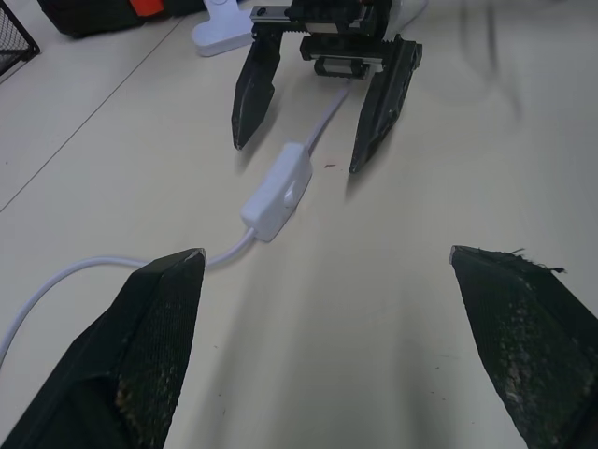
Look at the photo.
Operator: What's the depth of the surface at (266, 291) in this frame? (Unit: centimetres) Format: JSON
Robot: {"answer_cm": 18.8}
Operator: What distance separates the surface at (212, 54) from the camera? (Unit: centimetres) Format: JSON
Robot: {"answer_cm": 33.3}
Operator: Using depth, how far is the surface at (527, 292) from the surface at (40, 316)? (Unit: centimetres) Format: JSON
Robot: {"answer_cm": 23.8}
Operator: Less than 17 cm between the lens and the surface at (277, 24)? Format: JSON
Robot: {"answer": false}
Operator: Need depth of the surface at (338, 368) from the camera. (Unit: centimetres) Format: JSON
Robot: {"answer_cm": 15.9}
